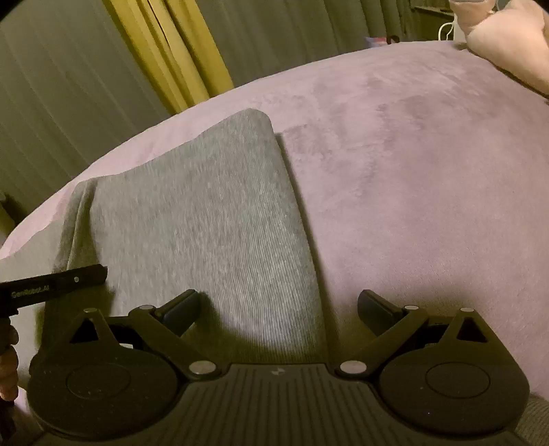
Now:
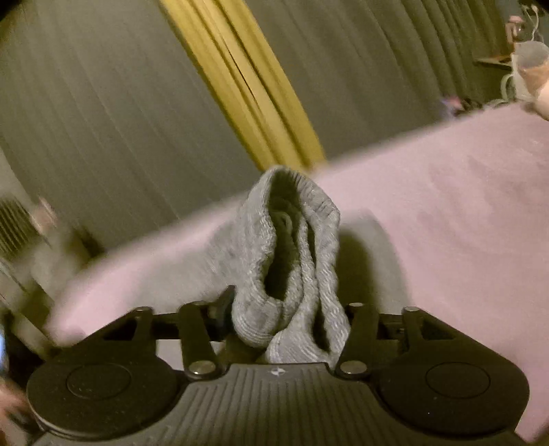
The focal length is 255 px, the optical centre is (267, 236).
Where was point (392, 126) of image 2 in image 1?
[307, 61]
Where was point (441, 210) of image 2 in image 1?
[310, 129]
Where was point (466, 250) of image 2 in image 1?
[331, 175]
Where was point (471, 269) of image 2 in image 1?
[334, 198]
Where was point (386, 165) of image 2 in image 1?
[263, 86]
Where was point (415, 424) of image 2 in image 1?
on the gripper
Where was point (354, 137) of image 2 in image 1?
[263, 70]
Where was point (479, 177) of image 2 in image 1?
[372, 99]
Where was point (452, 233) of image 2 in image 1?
[317, 155]
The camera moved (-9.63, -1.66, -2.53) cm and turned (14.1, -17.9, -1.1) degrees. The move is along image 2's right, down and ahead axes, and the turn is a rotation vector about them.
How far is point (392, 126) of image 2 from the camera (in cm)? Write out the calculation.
Match in image 1: (307, 61)
Lens distortion: too large to triangulate
Estimated depth: about 104.0 cm
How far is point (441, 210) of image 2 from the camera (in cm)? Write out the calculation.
Match in image 1: (310, 129)
Lens distortion: too large to triangulate
Estimated depth: about 26.6 cm
